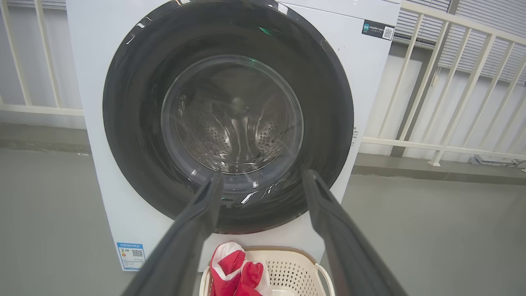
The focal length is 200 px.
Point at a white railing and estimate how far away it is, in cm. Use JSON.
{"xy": [424, 11], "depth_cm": 105.0}
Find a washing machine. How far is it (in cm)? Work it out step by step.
Pixel: (229, 83)
Opposite edges: (88, 135), (361, 135)
Span in the image = 361 - 88 = 273 px
Actual span ≈ 58.7 cm
Depth = focal length × actual span / span in the image = 200 × 58.7 / 273 = 43.0 cm
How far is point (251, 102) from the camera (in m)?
0.432
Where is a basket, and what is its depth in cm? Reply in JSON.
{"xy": [293, 266], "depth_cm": 54.6}
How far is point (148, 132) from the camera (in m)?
0.396
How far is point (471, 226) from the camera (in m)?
0.917
